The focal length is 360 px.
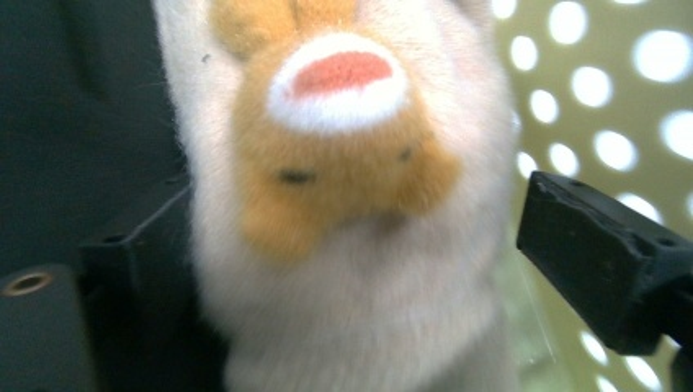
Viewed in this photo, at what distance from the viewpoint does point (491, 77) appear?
84 mm

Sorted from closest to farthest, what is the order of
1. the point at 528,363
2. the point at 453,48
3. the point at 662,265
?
the point at 662,265, the point at 453,48, the point at 528,363

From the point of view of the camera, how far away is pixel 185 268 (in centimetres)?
8.0

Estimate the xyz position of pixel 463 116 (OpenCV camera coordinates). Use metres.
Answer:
(0.026, -0.017, 0.077)

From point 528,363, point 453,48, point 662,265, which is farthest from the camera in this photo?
point 528,363

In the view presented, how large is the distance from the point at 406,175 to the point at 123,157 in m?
0.08

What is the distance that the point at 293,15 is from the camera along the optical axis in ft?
0.25

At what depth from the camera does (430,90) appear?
74 mm

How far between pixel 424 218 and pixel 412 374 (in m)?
0.04

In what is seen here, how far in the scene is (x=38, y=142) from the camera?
9.4 cm

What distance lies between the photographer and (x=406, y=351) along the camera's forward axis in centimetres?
7.7

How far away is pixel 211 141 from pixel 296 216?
27 millimetres

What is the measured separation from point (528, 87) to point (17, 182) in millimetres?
171

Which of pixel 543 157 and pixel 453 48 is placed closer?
pixel 453 48

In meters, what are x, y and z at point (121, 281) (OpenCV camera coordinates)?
(-0.041, 0.016, 0.065)

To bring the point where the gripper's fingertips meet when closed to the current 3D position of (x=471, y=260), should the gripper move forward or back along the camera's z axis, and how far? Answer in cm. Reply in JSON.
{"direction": "back", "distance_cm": 3.0}

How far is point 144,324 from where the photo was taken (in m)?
0.07

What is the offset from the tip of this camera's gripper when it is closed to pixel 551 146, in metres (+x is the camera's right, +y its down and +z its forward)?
(0.072, -0.026, 0.029)

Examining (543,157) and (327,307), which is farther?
(543,157)

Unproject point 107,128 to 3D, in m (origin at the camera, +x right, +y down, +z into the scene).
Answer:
(-0.067, -0.019, 0.099)

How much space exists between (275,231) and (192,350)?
0.138 feet

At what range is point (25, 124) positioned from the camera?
0.09 metres

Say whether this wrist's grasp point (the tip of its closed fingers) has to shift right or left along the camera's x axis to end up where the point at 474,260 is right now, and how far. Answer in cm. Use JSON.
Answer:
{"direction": "right", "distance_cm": 2.0}

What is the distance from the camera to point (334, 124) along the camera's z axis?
64mm

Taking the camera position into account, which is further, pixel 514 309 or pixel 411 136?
pixel 514 309

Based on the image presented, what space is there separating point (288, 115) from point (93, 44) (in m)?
0.08

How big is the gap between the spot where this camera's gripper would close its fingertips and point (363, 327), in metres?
0.04
